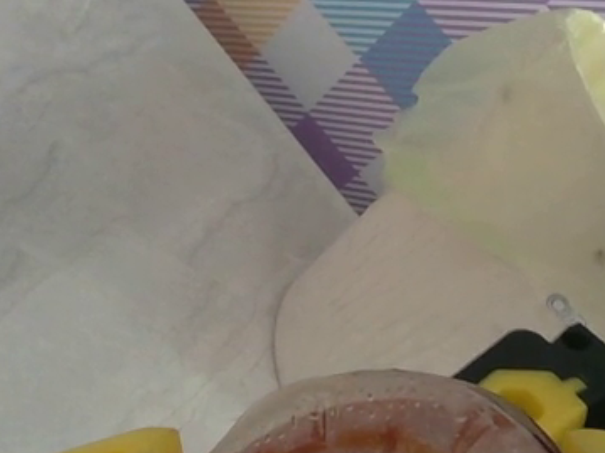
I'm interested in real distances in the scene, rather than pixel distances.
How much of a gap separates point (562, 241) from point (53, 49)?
41.7 cm

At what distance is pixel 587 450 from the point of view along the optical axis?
0.264ft

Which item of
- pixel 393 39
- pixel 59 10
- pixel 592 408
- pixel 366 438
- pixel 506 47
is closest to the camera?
pixel 366 438

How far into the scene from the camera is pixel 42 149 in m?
0.48

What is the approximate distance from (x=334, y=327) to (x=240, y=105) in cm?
28.4

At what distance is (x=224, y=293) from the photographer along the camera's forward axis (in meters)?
0.50

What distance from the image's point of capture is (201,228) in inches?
20.73

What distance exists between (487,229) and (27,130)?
0.33 m

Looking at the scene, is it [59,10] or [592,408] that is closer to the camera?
[592,408]

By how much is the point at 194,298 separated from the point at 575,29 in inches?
12.21

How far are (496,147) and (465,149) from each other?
0.73 inches

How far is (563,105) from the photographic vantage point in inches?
12.18

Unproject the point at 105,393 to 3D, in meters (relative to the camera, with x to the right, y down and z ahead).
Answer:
(-0.117, 0.100, 0.409)

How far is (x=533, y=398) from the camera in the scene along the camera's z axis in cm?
12.6

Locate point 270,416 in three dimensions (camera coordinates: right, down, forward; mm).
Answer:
(-4, 23, 81)

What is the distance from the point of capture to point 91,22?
1.902 ft

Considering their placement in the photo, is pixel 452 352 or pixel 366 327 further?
pixel 366 327

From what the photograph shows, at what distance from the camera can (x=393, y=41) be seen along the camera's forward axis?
0.65 meters

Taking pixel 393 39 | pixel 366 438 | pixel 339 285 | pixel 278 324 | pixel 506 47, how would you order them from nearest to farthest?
pixel 366 438 → pixel 506 47 → pixel 339 285 → pixel 278 324 → pixel 393 39

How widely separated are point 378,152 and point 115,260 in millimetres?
338

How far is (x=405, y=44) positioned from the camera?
648 mm

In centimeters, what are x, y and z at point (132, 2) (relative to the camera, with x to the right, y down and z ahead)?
(-15.8, -20.9, 62.9)

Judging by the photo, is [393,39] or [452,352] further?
[393,39]
